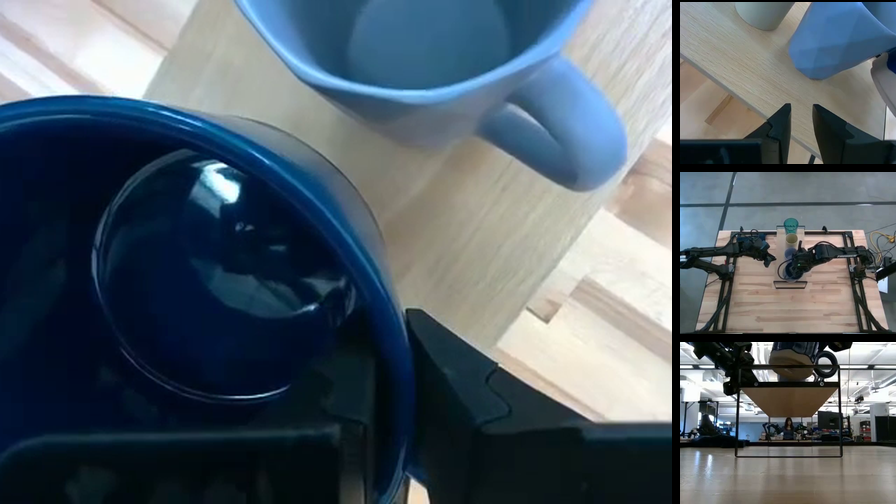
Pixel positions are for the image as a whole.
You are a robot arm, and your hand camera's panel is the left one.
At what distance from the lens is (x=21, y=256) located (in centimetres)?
12.9

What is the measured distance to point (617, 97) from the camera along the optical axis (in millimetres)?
173

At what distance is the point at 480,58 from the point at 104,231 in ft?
0.509

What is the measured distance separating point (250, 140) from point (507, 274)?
0.464 ft

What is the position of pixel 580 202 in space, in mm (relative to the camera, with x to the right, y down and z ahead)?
(99, -20, 179)

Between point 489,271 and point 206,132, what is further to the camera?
point 489,271

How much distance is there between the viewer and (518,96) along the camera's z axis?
0.104 meters

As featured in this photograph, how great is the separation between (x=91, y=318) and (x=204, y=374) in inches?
1.60

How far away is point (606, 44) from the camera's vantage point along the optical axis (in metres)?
0.173

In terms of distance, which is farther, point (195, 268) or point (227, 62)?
point (227, 62)

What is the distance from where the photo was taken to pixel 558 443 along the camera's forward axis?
42 mm

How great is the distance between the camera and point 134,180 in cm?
14.4

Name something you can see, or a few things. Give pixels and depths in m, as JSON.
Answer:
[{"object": "navy mug", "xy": [121, 280], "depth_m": 0.154}]

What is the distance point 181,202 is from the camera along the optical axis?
148 millimetres

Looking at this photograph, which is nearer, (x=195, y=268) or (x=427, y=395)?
(x=427, y=395)

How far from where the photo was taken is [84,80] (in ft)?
1.279

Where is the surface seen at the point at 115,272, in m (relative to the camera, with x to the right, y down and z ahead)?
(-0.073, 0.007, 0.154)

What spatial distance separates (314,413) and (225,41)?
193 mm
